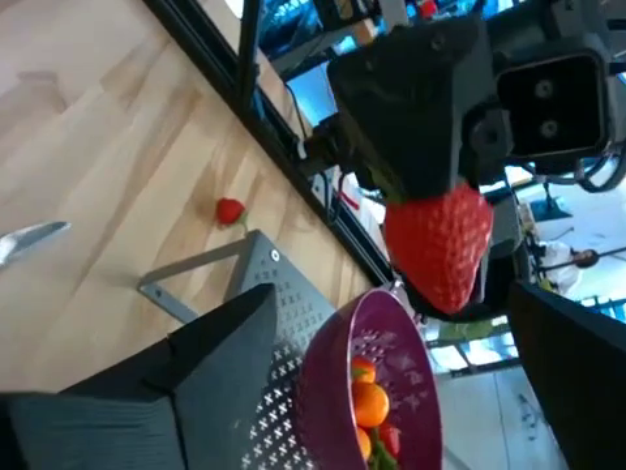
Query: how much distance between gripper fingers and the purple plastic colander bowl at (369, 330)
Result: 9.6 inches.
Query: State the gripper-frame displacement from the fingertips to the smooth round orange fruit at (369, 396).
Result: To get to the smooth round orange fruit at (369, 396): 0.2 inches to the left, 6.3 inches down and 5.8 inches forward.
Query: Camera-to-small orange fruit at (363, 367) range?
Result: Approximately 12.8 inches.
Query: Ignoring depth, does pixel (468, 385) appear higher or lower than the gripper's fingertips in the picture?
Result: In the picture, pixel (468, 385) appears lower than the gripper's fingertips.
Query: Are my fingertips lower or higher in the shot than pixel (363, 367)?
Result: In the shot, the fingertips appear higher than pixel (363, 367).
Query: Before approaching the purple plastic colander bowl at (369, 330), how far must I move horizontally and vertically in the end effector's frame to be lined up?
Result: To line the gripper up with the purple plastic colander bowl at (369, 330) in its own frame, it should move 0.2 inches to the left and 5.5 inches down.
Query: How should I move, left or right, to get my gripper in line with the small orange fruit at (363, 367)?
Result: I'm going with left.
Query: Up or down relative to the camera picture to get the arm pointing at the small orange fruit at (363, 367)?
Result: Move down in the image.
